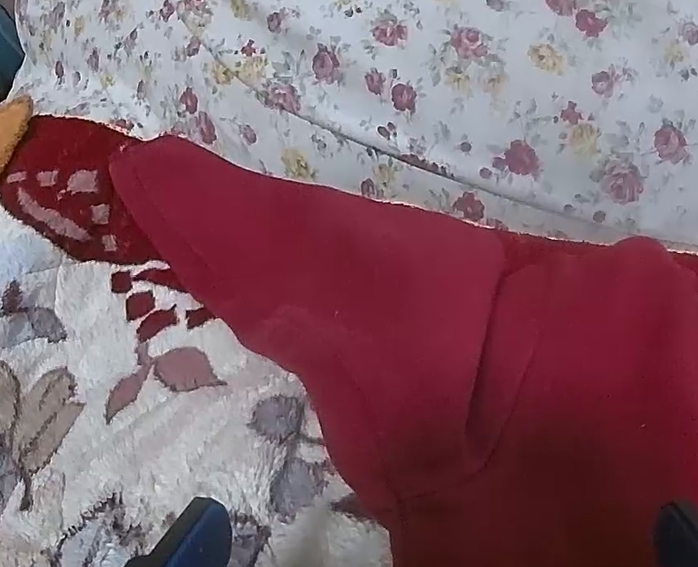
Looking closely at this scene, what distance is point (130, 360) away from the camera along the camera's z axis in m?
0.285

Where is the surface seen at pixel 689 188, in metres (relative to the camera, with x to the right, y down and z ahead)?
(0.241, -0.079, 0.298)

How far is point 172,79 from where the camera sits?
16.54 inches

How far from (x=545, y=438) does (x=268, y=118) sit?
0.332 meters

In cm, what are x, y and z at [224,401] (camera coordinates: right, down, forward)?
(-5.9, 5.3, 22.5)

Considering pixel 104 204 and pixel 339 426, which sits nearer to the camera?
pixel 339 426

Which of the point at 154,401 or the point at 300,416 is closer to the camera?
the point at 300,416

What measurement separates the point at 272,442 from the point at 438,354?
7.5cm

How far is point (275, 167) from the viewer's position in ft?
1.330

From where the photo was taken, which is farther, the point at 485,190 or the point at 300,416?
the point at 485,190

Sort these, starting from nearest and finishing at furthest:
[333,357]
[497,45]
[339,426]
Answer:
[339,426], [333,357], [497,45]

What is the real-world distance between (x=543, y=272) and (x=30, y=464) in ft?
0.968

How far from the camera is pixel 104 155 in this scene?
1.214 feet

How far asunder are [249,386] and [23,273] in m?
0.195

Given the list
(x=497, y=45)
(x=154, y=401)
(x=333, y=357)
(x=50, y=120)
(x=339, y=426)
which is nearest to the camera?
(x=339, y=426)

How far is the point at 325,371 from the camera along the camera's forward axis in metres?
0.172

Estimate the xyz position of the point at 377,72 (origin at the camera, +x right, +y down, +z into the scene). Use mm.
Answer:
(16, -162, 360)

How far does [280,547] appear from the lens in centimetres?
16.0

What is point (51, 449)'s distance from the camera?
228mm

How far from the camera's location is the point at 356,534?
0.522 feet

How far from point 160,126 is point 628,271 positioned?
15.99 inches

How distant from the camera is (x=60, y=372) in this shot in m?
0.278

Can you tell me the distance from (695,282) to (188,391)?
0.938ft
